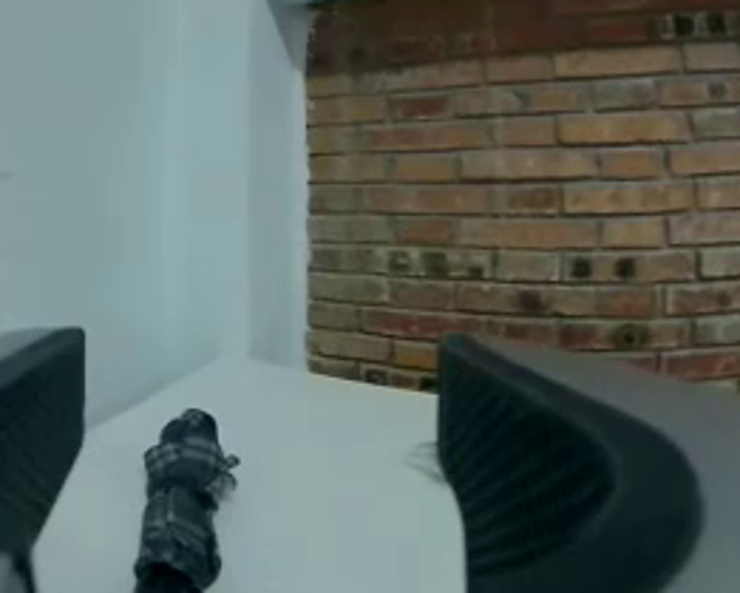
Question: Estimate the camera's range to the umbrella at (177,520). I need it in centimeters.
Answer: That's 31.7 centimetres.

Question: I want to know how far pixel (180,188) is from the camera. I need it in centimeters.
Answer: Depth: 69.4 centimetres.

Question: How far is pixel (276,438) from where the picture was taken, in centimeters?
Answer: The camera is 53.6 centimetres from pixel (276,438).

Question: What's the range from the camera to pixel (129,446), in centimeters?
Answer: Depth: 45.6 centimetres.

Question: Please tell me the depth of pixel (117,387) as seen from the camera. I need it in centimeters.
Answer: Estimated at 63.6 centimetres.

Question: Find the depth of pixel (199,1). I need it in centimeters.
Answer: 59.6 centimetres, roughly.

Question: How far is pixel (412,117) from where the picture was taken, in centimeters?
Answer: Maybe 77.2 centimetres.

